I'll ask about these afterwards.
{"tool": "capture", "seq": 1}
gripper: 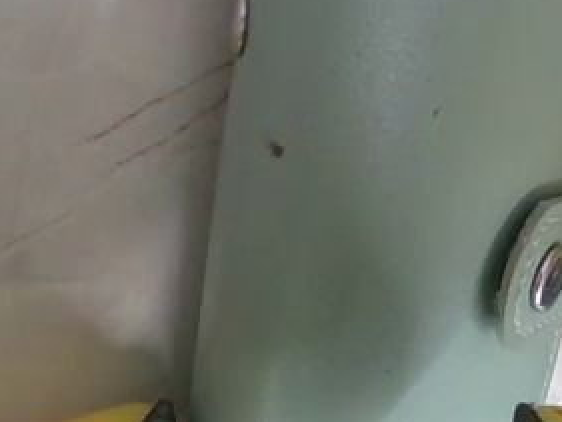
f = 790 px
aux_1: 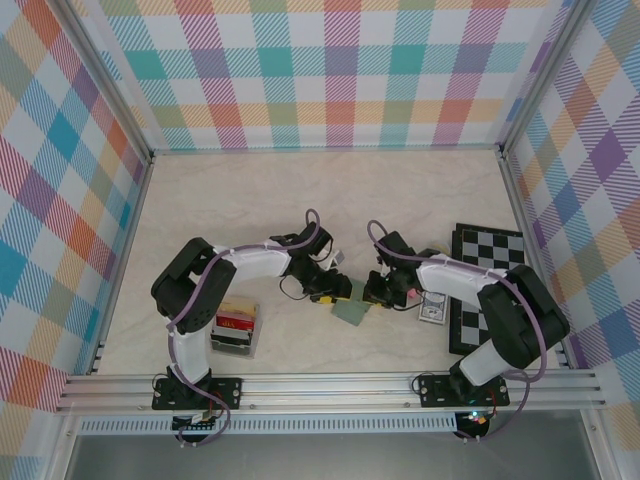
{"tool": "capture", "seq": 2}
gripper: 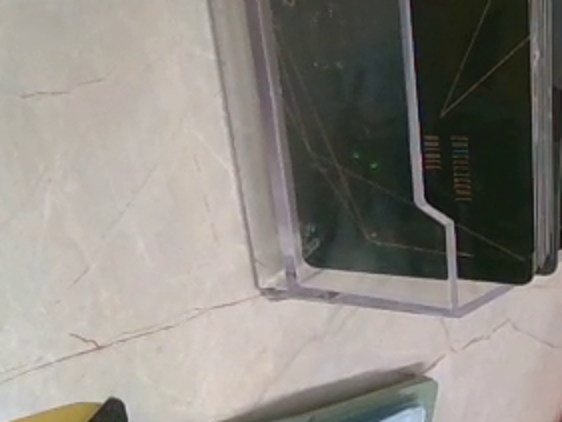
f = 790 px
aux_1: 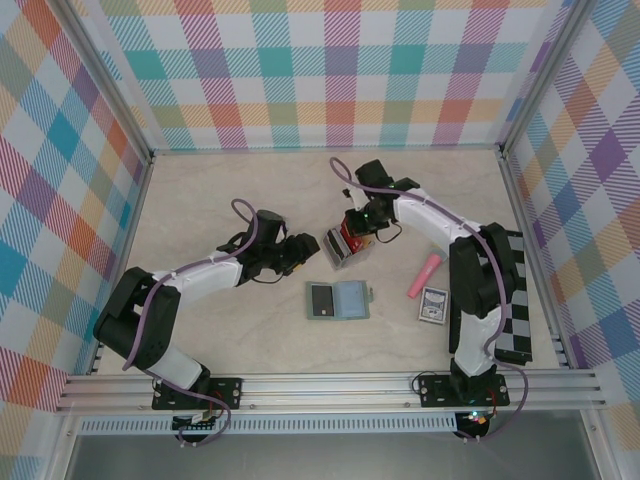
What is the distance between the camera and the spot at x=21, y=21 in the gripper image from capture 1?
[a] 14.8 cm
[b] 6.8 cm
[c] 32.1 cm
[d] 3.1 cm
b

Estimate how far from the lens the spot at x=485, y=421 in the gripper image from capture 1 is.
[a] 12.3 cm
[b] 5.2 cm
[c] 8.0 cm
a

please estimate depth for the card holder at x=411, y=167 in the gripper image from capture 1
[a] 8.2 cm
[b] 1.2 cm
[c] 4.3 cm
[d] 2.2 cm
a

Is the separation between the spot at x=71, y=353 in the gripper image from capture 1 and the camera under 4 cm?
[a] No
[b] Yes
a

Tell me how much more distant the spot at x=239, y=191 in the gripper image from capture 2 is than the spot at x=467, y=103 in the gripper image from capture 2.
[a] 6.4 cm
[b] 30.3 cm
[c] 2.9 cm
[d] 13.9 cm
c

